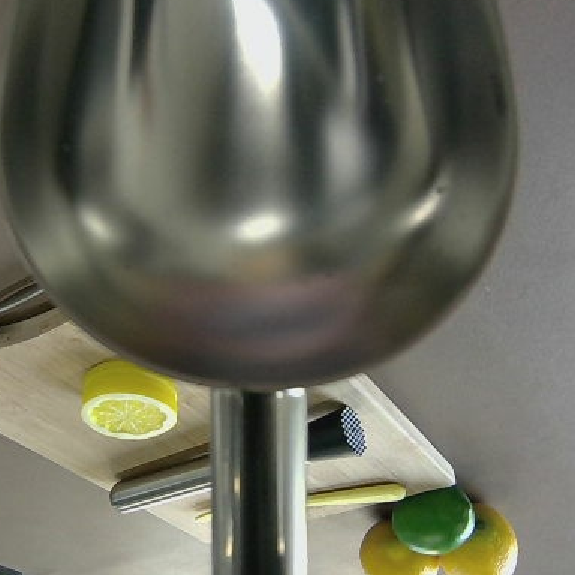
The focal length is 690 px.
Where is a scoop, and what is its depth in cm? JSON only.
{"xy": [258, 125], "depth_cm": 10.1}
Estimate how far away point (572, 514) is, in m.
0.61
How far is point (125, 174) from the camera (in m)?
0.10
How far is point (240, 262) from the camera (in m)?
0.10
